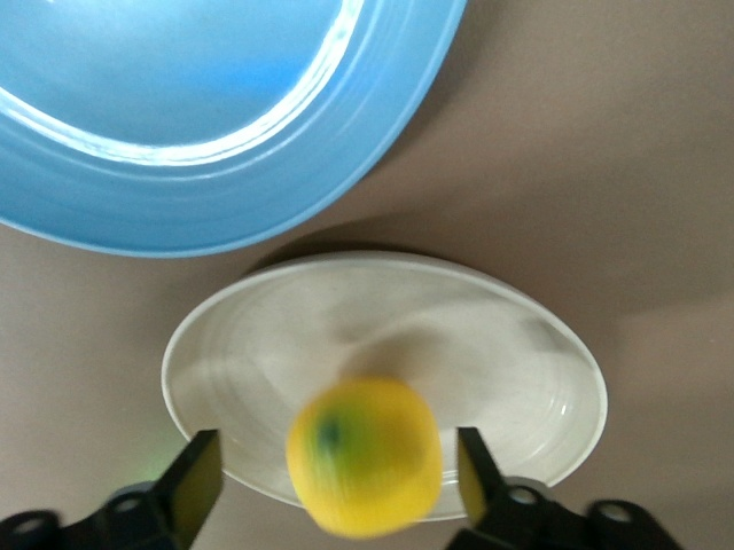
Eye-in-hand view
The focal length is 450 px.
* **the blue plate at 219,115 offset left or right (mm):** left 33
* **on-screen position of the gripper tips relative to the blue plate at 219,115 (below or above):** below
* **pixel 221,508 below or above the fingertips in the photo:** below
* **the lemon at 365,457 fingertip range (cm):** 1
